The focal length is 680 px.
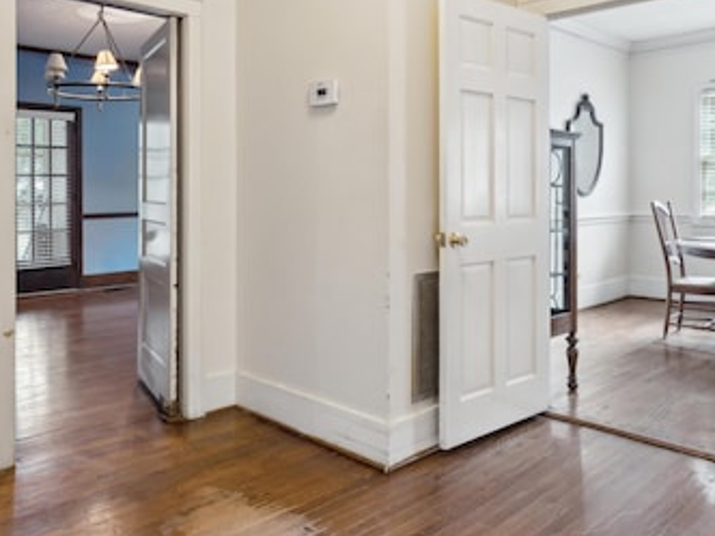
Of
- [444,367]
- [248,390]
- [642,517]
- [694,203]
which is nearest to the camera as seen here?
[642,517]

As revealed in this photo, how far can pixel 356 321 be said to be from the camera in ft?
10.4

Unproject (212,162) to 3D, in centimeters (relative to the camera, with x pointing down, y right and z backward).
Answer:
(-58, -79, -359)

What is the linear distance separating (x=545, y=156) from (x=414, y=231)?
0.97 metres

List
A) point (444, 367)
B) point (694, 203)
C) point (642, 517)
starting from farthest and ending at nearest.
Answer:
point (694, 203)
point (444, 367)
point (642, 517)

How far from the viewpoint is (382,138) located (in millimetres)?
2974

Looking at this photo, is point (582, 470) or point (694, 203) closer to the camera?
point (582, 470)

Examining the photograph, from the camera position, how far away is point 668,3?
5.85 meters

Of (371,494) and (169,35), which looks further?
(169,35)

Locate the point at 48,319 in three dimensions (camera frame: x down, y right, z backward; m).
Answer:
(0.46, -2.84, -6.16)

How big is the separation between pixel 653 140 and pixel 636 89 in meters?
0.61

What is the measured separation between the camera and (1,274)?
2841 mm

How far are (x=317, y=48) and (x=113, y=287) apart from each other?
226 inches

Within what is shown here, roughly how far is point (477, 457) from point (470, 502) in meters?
0.45

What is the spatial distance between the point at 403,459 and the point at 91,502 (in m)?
1.30

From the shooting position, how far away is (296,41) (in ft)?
10.8

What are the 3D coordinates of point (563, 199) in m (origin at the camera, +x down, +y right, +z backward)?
(-0.49, 1.40, -4.68)

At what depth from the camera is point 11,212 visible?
9.30ft

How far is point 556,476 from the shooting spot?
9.79 feet

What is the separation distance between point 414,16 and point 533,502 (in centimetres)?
208

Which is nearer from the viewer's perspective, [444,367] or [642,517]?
[642,517]

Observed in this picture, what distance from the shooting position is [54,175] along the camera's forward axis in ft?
25.0

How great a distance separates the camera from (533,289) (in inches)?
141
